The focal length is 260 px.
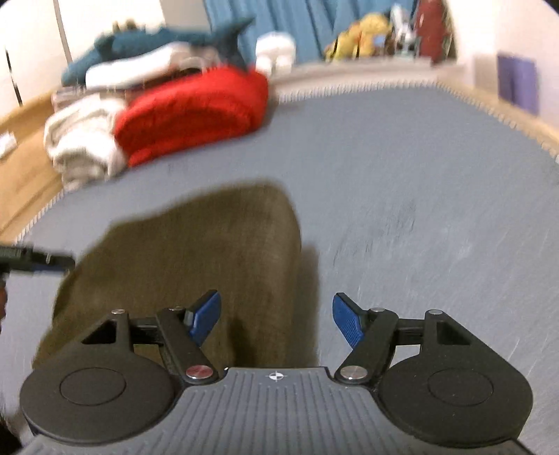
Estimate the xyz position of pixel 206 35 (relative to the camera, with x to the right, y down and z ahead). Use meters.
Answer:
(-0.284, -0.786, 0.779)

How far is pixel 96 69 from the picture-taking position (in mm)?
818

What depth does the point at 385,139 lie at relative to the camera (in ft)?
1.855

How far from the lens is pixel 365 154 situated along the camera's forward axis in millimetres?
524

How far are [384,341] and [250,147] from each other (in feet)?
2.393

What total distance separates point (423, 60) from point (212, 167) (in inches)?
44.73

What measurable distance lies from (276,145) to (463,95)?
2.697 feet

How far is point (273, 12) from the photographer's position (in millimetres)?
1341

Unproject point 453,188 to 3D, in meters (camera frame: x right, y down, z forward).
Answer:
(0.292, -0.078, 0.363)

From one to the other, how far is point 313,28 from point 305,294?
1862 millimetres

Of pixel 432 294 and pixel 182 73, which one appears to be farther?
pixel 182 73

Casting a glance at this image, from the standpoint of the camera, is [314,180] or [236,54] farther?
[236,54]

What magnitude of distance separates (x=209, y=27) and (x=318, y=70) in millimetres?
1035

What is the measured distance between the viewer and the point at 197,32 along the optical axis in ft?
2.577

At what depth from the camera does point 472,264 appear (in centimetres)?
24.9

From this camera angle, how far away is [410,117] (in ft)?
2.165

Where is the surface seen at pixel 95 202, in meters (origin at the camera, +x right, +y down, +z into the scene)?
(-0.688, -0.125, 0.804)

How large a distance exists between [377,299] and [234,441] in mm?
252

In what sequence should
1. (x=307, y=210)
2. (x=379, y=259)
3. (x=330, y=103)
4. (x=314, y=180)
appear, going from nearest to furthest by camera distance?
(x=379, y=259) → (x=307, y=210) → (x=314, y=180) → (x=330, y=103)

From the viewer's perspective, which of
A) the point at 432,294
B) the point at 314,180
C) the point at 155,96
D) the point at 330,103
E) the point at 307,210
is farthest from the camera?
the point at 330,103

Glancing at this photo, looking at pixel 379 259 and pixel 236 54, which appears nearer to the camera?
pixel 379 259

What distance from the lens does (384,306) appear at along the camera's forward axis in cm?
25.1

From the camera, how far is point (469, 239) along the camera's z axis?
27.9cm
